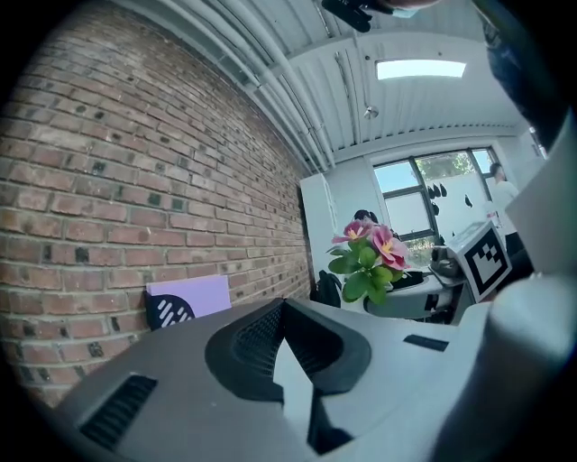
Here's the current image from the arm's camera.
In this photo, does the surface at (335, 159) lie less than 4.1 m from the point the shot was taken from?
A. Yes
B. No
A. Yes
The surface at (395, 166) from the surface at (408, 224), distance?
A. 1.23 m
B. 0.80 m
A. 1.23 m
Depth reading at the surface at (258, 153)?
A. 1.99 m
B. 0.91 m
B. 0.91 m
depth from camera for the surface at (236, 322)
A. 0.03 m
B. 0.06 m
B. 0.06 m
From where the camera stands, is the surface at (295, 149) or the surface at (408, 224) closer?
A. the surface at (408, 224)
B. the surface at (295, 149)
B. the surface at (295, 149)
